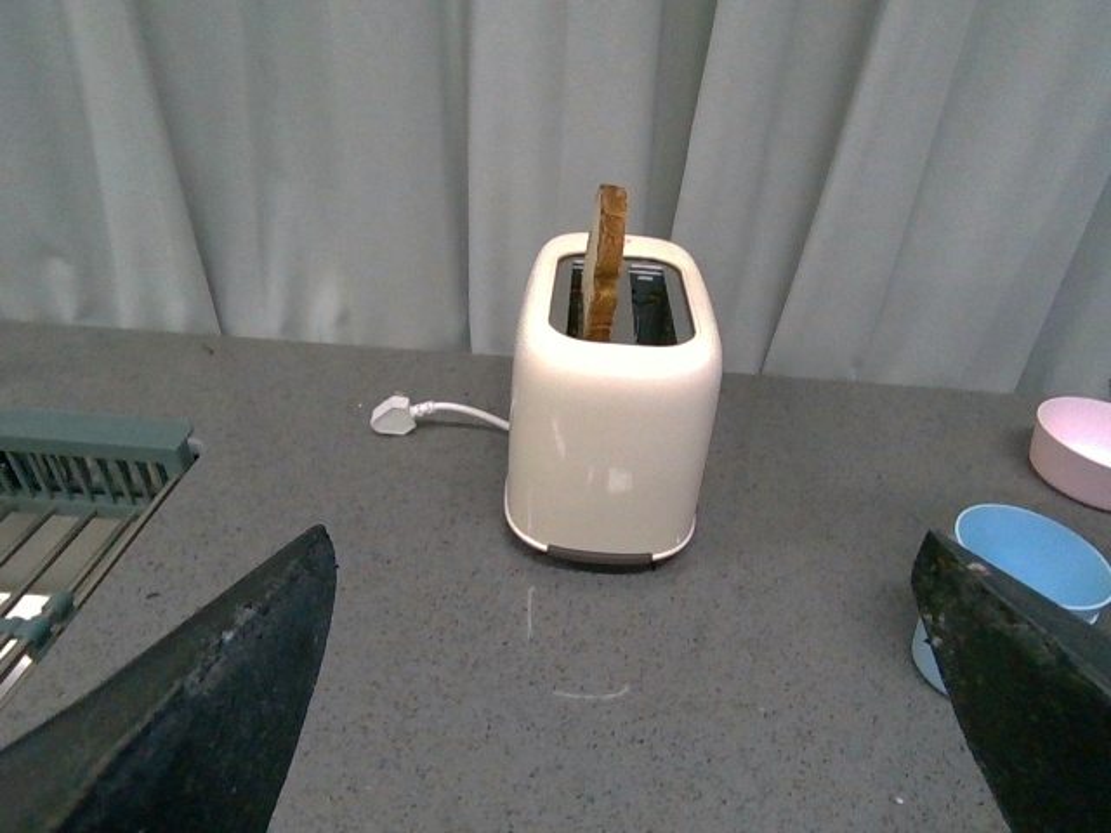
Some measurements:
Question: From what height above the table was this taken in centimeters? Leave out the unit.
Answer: 35.6

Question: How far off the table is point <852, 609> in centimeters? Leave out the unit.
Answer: 0.0

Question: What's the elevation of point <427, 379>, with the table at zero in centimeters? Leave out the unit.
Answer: 0.0

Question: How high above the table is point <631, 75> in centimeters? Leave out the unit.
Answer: 27.8

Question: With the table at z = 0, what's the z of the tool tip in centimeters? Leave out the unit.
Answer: 28.4

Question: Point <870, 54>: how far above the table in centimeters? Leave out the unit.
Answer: 30.5

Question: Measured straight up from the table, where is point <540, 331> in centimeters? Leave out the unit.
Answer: 16.7

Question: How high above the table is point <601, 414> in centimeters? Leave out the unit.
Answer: 13.2

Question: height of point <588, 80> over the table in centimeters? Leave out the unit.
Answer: 27.3

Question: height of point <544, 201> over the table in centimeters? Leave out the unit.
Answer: 17.1

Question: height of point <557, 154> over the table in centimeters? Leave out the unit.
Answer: 21.3

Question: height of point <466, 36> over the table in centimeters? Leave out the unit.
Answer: 29.7

